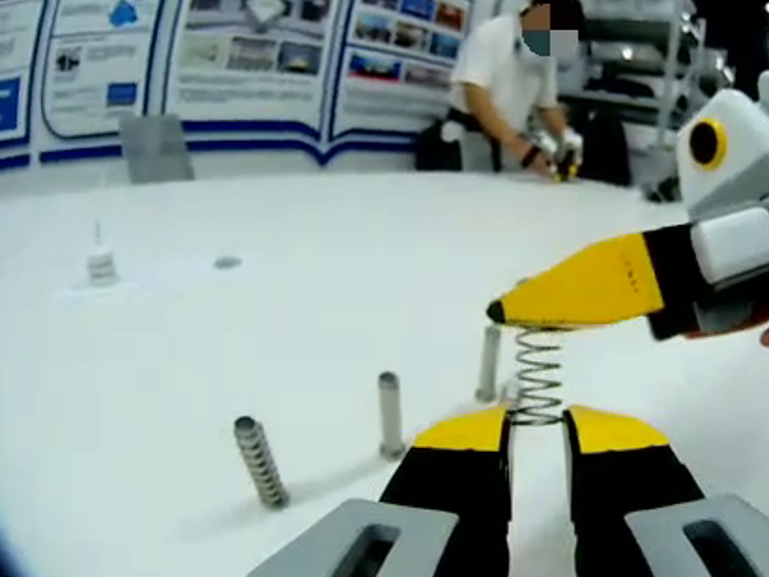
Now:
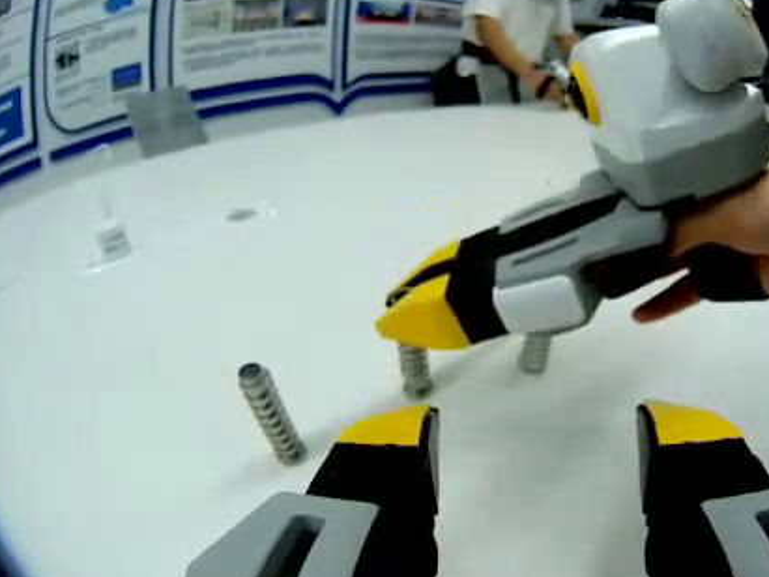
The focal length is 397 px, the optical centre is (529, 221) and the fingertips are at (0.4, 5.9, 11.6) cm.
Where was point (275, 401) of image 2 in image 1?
[265, 452]
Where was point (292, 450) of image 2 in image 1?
[276, 497]
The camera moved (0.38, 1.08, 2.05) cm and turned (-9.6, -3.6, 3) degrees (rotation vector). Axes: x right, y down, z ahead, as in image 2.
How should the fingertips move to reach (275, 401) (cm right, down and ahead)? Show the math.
In image 1: (265, 452)
Lens distortion: too large to triangulate
Depth: about 13.2 cm
Right of the camera: about -10.9 cm
Down from the camera: about 7.8 cm
Offset = (right, down, depth) - fingertips = (-10.9, 7.8, 13.2) - (0.4, 5.9, 11.6) = (-11.3, 1.9, 1.6) cm
Between the fingers? no
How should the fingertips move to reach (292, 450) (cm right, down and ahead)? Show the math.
In image 1: (276, 497)
Lens distortion: too large to triangulate
Depth: about 14.0 cm
Right of the camera: about -11.2 cm
Down from the camera: about 10.9 cm
Offset = (right, down, depth) - fingertips = (-11.2, 10.9, 14.0) - (0.4, 5.9, 11.6) = (-11.6, 5.0, 2.4) cm
Between the fingers? no
